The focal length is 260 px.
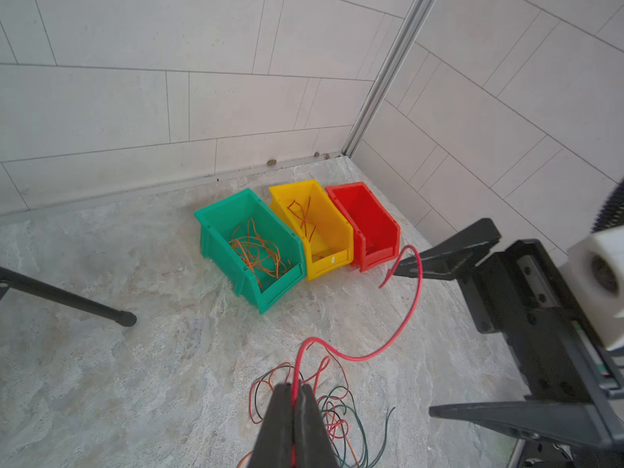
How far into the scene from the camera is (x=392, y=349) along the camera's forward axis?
47.8cm

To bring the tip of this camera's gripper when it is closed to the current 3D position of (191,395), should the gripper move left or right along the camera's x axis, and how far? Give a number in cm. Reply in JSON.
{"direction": "left", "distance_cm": 15.2}

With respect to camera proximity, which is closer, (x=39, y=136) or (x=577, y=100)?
(x=39, y=136)

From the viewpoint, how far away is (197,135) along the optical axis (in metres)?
0.514

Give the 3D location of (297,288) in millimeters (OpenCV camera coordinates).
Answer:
(-29, 96, 478)

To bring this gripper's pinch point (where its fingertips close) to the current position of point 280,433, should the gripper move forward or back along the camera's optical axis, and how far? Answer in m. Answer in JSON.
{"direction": "back", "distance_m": 0.028}

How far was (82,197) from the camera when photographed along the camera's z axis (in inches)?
17.38

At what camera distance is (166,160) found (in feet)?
1.658

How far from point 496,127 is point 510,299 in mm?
527

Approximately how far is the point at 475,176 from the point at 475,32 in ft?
0.906

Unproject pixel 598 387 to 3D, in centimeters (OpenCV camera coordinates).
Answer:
(15.8, 8.0, 15.1)

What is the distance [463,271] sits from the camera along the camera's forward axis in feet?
0.811

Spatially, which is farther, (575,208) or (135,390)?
(575,208)

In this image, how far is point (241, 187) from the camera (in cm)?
58.0

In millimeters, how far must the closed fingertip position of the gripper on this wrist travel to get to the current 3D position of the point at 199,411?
307

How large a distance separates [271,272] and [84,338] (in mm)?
277

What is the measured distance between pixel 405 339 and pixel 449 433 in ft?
0.479

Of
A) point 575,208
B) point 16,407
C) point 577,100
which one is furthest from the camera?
point 575,208

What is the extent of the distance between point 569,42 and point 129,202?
82.0 centimetres

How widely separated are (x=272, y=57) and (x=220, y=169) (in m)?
0.244

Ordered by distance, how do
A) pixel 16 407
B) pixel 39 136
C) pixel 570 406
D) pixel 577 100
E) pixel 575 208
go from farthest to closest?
pixel 575 208 > pixel 577 100 > pixel 39 136 > pixel 16 407 > pixel 570 406

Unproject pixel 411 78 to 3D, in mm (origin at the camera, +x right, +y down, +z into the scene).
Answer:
(248, -367, 695)

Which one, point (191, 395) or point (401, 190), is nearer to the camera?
point (191, 395)

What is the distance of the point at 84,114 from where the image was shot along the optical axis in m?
0.372

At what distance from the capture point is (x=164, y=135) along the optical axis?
1.543 ft

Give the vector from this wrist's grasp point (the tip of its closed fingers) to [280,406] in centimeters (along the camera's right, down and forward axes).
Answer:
(-0.4, -0.6, -1.7)

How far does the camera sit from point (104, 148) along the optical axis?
41.8 cm
